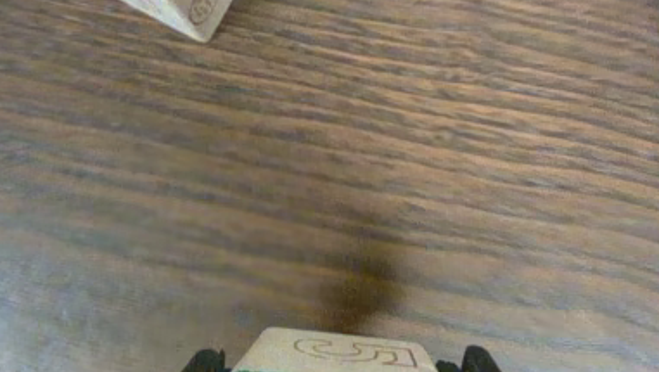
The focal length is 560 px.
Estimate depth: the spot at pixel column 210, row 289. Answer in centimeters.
About 12.1cm.
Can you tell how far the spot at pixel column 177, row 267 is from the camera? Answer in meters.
About 0.121m.
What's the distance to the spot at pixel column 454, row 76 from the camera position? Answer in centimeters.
About 12.1cm.
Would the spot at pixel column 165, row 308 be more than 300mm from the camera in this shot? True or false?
False.
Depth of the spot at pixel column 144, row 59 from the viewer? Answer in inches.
About 4.8in.
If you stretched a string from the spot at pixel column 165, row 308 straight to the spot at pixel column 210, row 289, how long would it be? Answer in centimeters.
About 1.1cm.
